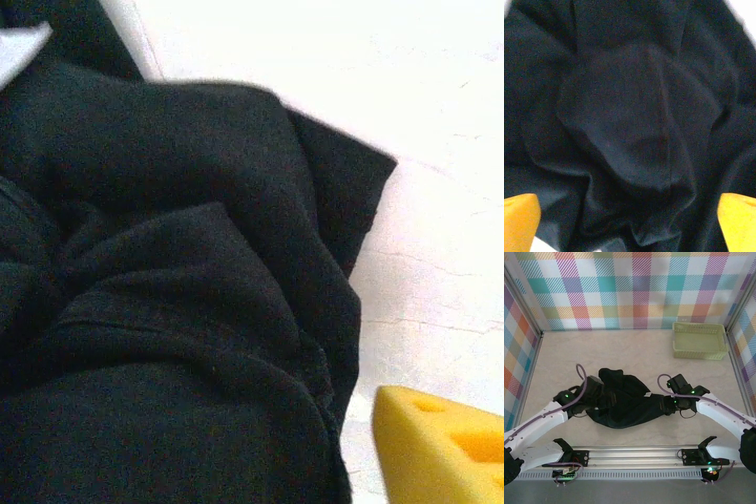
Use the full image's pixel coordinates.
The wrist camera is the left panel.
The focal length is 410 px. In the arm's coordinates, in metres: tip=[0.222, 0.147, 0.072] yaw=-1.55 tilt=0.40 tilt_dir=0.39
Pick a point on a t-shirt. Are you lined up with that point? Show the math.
T-shirt: at (151, 315)
Spot straight below the gripper: (282, 333)
Offset right in the image ~ -0.016 m
Offset up in the image ~ 0.025 m
Image right, in the arm's axes = (cos(yaw), sin(yaw)) = (cos(-1.55), sin(-1.55)) = (0.021, -1.000)
Image up, in the arm's axes = (-sin(yaw), cos(yaw)) = (1.000, 0.021)
Move = offset right * image right + offset up * image up = -0.016 * (0.021, -1.000) + 0.025 * (1.000, 0.021) = (0.025, 0.017) m
Target = tip + move = (0.222, 0.147) + (0.025, 0.017) = (0.247, 0.164) m
Length of the move = sqrt(0.025**2 + 0.017**2) = 0.030 m
Lined up (within 0.02 m)? 0.030 >= 0.02, so no
